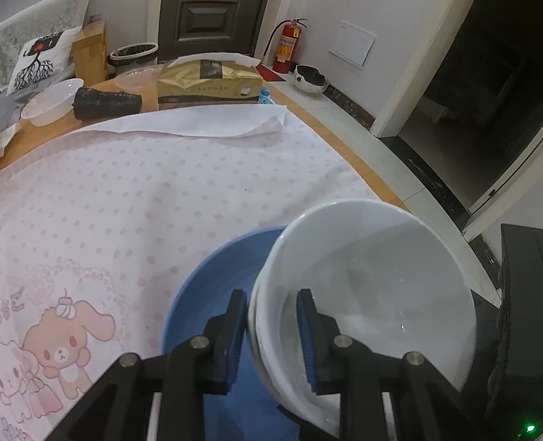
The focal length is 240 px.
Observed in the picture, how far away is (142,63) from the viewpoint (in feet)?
3.076

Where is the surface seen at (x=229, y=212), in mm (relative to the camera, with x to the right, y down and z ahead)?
(-42, -8, 241)

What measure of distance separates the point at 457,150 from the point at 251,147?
2.631m

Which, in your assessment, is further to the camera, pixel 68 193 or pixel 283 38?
pixel 283 38

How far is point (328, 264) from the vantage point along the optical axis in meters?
0.143

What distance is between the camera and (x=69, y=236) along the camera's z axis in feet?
0.596

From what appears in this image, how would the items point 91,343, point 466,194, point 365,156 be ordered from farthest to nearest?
point 466,194, point 365,156, point 91,343

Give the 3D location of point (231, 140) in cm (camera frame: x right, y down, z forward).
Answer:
(-5.2, -10.7, 30.6)

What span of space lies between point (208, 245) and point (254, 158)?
0.134 metres

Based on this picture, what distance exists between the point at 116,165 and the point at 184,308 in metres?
0.211

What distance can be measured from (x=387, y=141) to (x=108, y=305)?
1.688 meters

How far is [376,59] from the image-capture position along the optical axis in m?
1.169

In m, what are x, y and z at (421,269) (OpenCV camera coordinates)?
(0.103, 0.033, 0.141)

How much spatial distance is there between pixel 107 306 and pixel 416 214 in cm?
127.0

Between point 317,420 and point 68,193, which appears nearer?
point 317,420

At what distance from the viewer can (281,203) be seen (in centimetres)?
26.2

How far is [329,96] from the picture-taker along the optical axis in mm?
1580

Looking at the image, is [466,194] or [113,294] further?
[466,194]

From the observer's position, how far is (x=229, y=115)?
322 mm

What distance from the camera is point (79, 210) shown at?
0.200 meters

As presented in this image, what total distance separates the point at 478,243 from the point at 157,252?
5.049 ft

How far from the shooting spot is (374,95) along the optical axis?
1.320 meters

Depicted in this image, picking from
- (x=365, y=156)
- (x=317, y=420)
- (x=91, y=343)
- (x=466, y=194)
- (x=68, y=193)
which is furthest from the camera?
(x=466, y=194)
